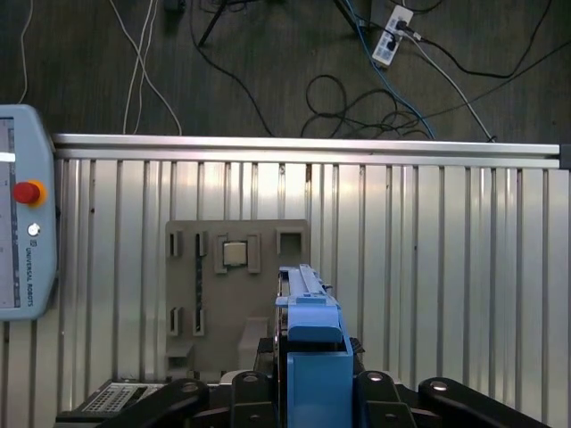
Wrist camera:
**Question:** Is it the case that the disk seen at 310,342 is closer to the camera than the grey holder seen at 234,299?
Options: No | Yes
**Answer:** Yes

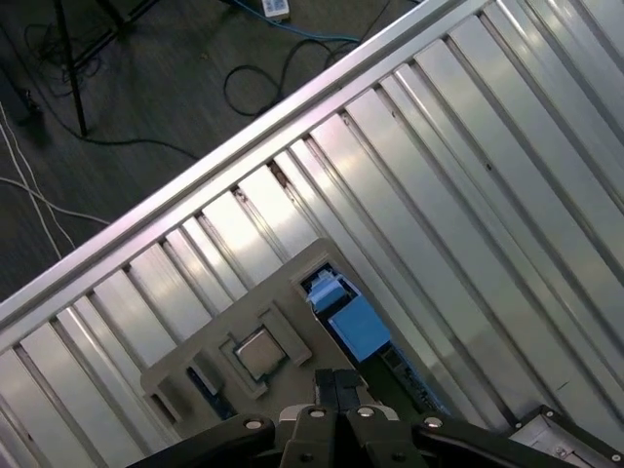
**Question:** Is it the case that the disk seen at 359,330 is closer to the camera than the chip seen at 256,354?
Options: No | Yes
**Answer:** Yes

